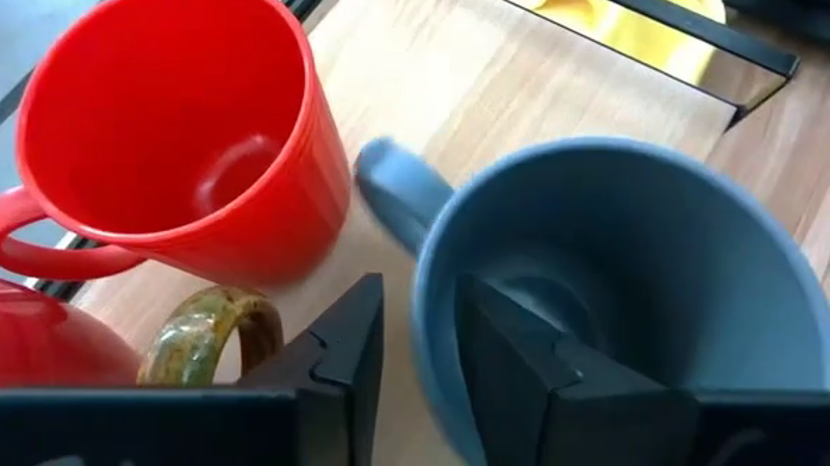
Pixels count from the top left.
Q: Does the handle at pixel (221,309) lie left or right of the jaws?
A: left
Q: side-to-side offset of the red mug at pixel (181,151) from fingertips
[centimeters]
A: left 9.6 centimeters
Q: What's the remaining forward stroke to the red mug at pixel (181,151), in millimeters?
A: about 91 millimeters
